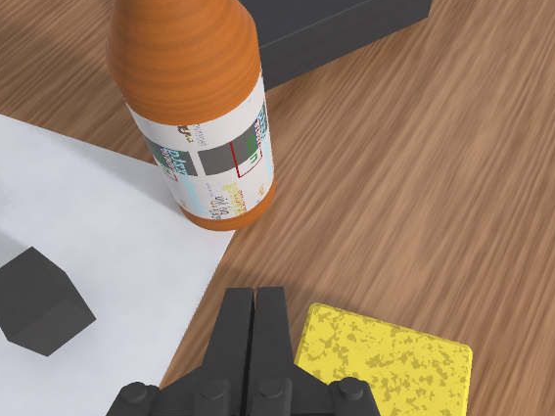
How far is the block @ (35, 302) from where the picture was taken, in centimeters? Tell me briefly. About 21.4 cm.
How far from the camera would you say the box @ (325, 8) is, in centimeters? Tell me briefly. Roughly 29.3 cm.
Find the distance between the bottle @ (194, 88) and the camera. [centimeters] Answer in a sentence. That's 16.6 cm.
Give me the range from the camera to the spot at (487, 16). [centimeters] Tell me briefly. Roughly 33.5 cm from the viewpoint.
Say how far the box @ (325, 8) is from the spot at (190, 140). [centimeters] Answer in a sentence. It comes to 15.6 cm.
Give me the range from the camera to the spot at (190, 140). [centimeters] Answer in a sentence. Its depth is about 19.0 cm.
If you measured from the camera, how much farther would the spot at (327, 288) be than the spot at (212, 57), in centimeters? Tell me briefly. 8.4 cm, approximately.
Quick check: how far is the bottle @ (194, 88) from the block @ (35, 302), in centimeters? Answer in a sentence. It comes to 12.6 cm.
